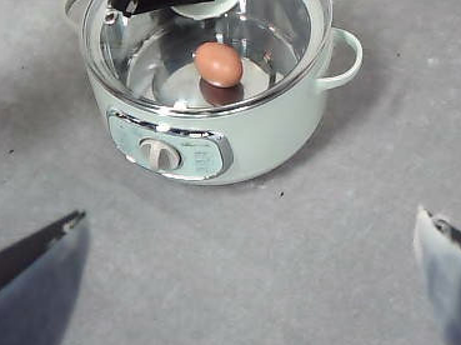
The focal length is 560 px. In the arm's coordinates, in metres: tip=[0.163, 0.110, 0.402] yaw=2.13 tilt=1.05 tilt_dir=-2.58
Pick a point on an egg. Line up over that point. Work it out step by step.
Egg: at (219, 64)
Where the gripper would land: below the picture
Offset right in the picture ≈ -0.042 m
Offset up in the picture ≈ 0.328 m
Picture right, in the arm's axes = (cos(yaw), sin(yaw)) = (cos(2.13), sin(2.13)) = (-0.531, 0.848)
Picture up, in the arm's axes = (-sin(yaw), cos(yaw)) = (-0.848, -0.531)
Move = offset right · picture right + offset up · picture up = -0.042 · (-0.531, 0.848) + 0.328 · (-0.848, -0.531) = (-0.256, -0.210) m
New position = tip + move = (0.163, 0.110) + (-0.256, -0.210) = (-0.093, -0.100) m
Distance to move = √((-0.256)² + (-0.210)²) = 0.331 m
Lined up before moving (within 0.02 m)? 0.331 ≥ 0.02, so no
